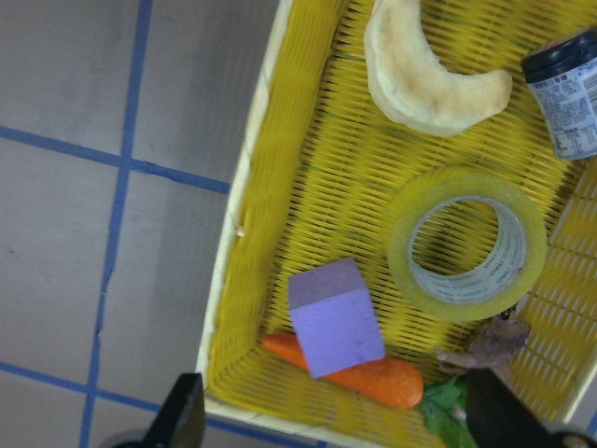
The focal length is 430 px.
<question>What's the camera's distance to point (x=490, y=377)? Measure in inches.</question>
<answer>5.4 inches</answer>
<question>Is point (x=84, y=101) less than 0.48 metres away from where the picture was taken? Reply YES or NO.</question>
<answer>YES</answer>
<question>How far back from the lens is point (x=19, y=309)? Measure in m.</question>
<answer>0.417 metres</answer>
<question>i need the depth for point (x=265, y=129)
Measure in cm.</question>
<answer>29.2 centimetres</answer>
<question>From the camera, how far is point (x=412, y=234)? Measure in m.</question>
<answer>0.312 metres</answer>
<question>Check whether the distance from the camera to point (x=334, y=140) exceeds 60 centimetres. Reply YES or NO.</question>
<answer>NO</answer>
